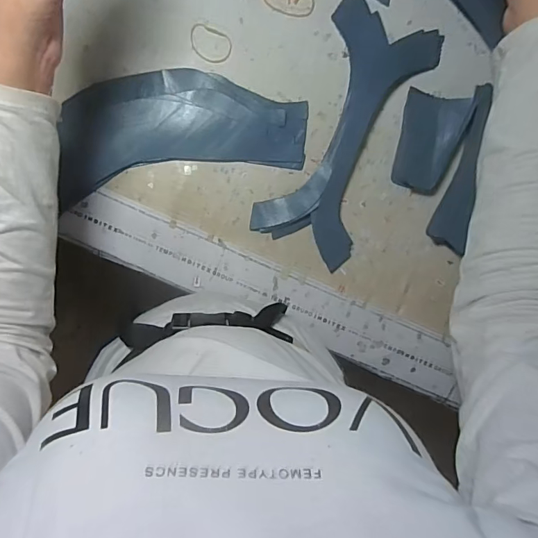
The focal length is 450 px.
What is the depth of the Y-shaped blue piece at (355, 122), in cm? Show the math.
Opposite edges: (378, 12), (275, 237)
Actual span ≈ 26.1 cm
Apparent span = √((378 − 275)² + (237 − 12)²) = 247 px
Depth = focal length × actual span / apparent span = 450 × 26.1 / 247 = 47.6 cm
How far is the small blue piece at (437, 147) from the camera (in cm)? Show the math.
Opposite edges: (441, 98), (423, 194)
Actual span ≈ 10.3 cm
Apparent span = √((441 − 423)² + (194 − 98)²) = 98 px
Depth = focal length × actual span / apparent span = 450 × 10.3 / 98 = 47.3 cm
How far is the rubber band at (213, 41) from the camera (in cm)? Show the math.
Opposite edges: (190, 43), (231, 43)
Actual span ≈ 4.3 cm
Apparent span = 231 − 190 = 41 px
Depth = focal length × actual span / apparent span = 450 × 4.3 / 41 = 47.2 cm
